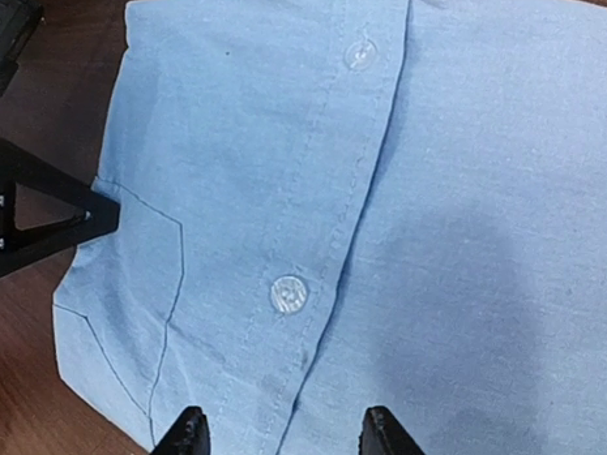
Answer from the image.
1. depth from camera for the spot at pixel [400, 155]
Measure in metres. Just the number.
0.152
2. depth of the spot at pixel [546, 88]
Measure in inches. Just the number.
5.2
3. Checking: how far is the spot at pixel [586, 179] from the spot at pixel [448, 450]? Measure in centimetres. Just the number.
10.2
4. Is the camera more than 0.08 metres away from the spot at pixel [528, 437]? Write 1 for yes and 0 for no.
1
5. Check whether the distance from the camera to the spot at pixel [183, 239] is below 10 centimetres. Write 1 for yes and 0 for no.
0
